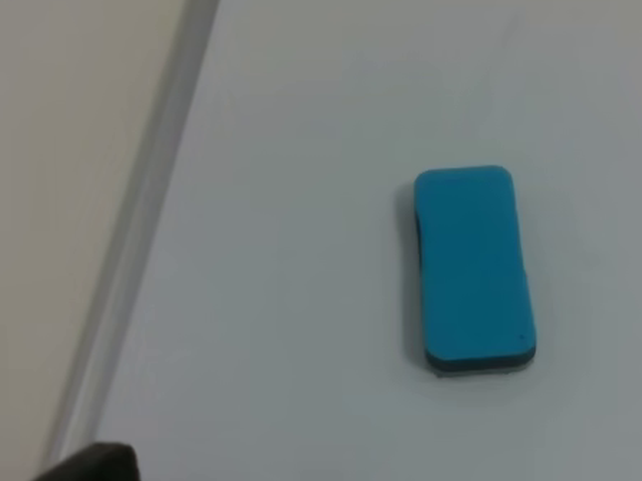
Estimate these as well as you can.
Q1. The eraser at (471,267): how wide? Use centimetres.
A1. 4.3 cm.

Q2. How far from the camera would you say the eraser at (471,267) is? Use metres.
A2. 0.358 m.

